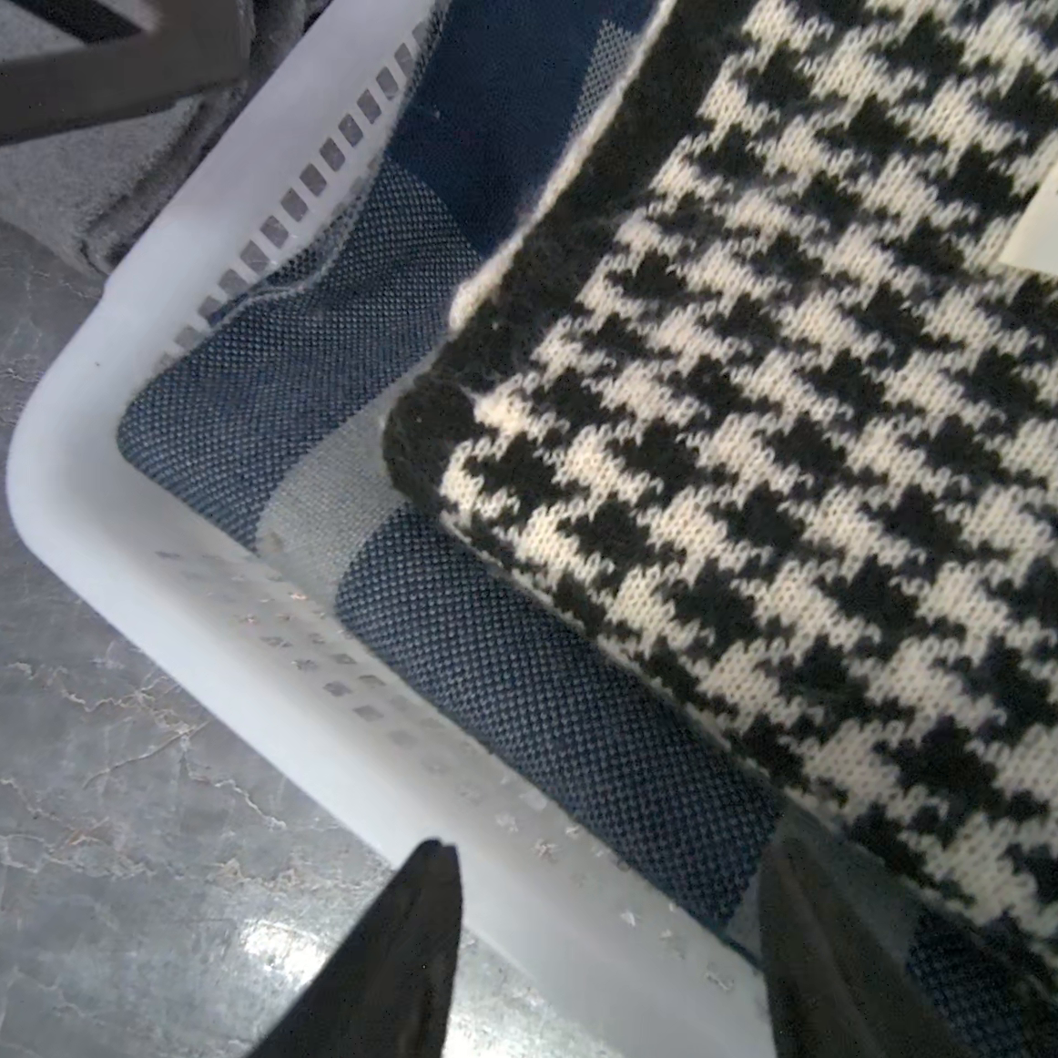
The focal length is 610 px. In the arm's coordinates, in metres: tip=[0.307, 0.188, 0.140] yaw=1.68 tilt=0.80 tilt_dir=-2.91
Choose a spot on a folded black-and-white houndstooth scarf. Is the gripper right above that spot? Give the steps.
Folded black-and-white houndstooth scarf: pixel (955, 569)
Going straight down, the gripper lands at: (616, 862)
Offset right in the image ≈ 0.070 m
Offset up in the image ≈ 0.053 m
Image right, in the arm's axes = (cos(yaw), sin(yaw)) = (cos(1.68), sin(1.68)) = (-0.109, 0.994)
Image up, in the arm's axes = (-sin(yaw), cos(yaw)) = (-0.994, -0.109)
Move = offset right · image right + offset up · image up = 0.070 · (-0.109, 0.994) + 0.053 · (-0.994, -0.109) = (-0.060, 0.064) m
New position = tip + move = (0.307, 0.188) + (-0.060, 0.064) = (0.247, 0.252) m
Distance to move = √((-0.060)² + 0.064²) = 0.088 m
Lined up (within 0.02 m)? 0.088 ≥ 0.02, so no
